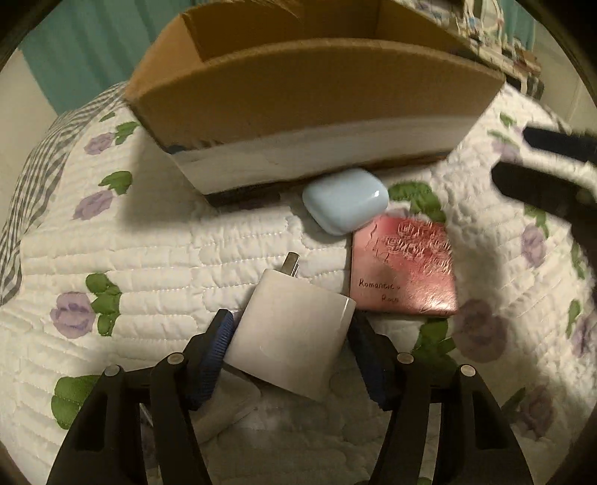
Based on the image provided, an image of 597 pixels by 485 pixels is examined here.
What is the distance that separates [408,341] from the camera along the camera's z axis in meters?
0.107

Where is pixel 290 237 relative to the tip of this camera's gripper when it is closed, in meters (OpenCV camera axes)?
(0.001, -0.046, 0.007)

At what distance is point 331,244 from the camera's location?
0.441 feet

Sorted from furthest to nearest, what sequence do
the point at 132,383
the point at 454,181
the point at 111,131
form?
1. the point at 111,131
2. the point at 454,181
3. the point at 132,383

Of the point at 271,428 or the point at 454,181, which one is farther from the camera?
the point at 454,181

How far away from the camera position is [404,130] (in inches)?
4.41

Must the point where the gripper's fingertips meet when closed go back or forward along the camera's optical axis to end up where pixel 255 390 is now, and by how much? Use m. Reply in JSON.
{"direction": "back", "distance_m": 0.034}

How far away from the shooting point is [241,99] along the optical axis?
0.249 feet

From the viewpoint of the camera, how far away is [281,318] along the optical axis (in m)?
0.100

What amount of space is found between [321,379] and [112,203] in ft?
0.627

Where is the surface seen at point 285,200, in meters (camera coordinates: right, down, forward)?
(-0.003, -0.036, 0.150)

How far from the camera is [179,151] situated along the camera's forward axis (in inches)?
3.76

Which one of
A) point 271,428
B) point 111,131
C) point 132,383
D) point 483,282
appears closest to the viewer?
point 132,383

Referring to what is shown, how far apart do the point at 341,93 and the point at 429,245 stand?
10.3 centimetres

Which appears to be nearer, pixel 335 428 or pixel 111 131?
pixel 335 428

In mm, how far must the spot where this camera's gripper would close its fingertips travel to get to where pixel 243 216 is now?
68

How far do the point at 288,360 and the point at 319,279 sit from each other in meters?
0.048

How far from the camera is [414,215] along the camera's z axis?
0.142m

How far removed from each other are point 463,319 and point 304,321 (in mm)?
101

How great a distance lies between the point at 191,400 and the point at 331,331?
6.5 centimetres

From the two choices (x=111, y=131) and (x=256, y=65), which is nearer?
(x=256, y=65)

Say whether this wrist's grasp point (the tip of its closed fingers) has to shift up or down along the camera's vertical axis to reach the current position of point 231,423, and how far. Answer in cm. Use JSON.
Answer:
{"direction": "down", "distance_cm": 4.5}

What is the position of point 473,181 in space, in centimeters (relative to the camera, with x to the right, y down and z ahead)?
(15.4, -6.2, 13.9)

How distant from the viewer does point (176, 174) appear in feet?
0.518

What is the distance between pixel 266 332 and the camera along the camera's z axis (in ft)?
0.320

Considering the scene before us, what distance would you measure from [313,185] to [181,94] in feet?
0.309

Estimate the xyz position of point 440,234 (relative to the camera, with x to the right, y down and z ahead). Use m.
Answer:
(0.101, -0.014, 0.130)
